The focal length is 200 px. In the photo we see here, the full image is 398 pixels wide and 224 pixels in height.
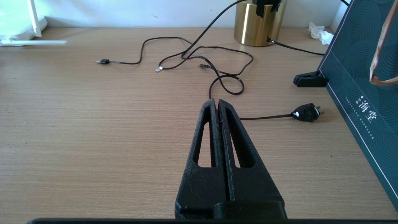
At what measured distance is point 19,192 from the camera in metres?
0.273

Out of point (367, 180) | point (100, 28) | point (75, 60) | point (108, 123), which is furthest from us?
point (100, 28)

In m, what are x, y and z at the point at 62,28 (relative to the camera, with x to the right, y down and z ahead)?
(-0.424, -0.260, 0.608)

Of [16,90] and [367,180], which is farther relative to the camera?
[16,90]

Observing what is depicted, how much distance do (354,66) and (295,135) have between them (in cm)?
15.0

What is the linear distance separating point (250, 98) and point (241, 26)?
222 millimetres

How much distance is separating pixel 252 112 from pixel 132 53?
1.113 feet

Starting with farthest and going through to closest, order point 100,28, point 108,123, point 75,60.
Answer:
point 100,28
point 75,60
point 108,123

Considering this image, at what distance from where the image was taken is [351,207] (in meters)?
0.255

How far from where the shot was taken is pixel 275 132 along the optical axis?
33.6cm

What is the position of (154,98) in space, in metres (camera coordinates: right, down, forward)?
(-0.092, -0.030, 0.396)

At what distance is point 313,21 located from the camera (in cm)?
57.7

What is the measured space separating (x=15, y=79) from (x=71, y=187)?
13.26 inches

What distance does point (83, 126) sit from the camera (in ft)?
1.152

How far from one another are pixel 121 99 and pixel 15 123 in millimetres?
189

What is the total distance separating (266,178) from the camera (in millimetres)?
76

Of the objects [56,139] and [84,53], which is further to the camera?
[84,53]

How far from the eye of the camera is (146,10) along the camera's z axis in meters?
0.574

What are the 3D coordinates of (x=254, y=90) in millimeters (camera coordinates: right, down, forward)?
(108, -47, 408)

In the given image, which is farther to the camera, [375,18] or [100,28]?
[100,28]

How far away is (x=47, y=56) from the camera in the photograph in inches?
19.88

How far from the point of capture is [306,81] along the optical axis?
15.89 inches

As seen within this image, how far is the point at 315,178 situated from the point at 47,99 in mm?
500
